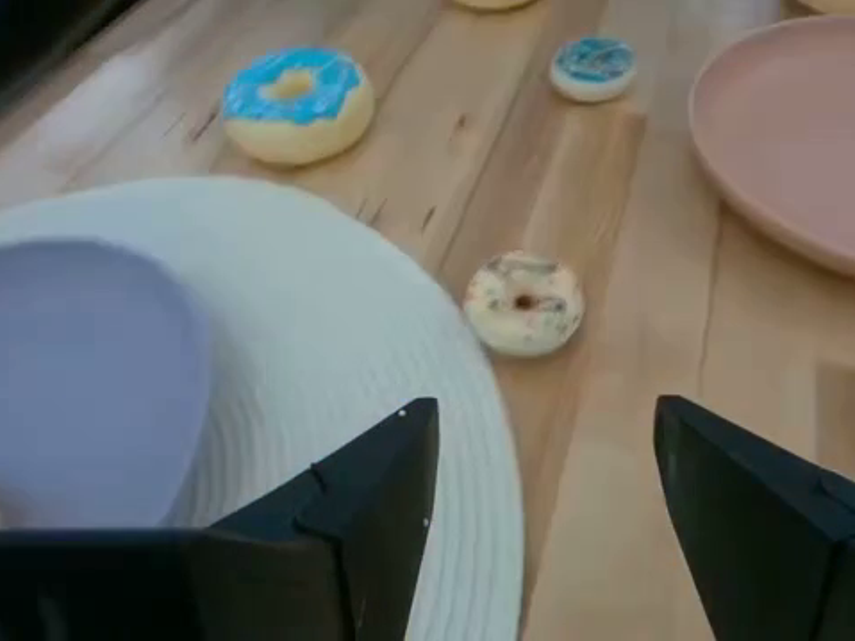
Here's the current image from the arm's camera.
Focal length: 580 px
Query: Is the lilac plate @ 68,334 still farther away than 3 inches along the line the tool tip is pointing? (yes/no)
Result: yes
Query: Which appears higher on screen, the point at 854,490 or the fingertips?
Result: the fingertips
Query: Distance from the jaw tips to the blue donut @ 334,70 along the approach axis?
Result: 0.247 meters
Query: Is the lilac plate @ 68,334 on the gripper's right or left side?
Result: left
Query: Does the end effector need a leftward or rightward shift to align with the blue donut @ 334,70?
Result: left
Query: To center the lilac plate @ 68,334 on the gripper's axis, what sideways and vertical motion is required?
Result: left 0.194 meters, down 0.032 meters
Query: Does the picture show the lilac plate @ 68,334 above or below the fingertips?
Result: above
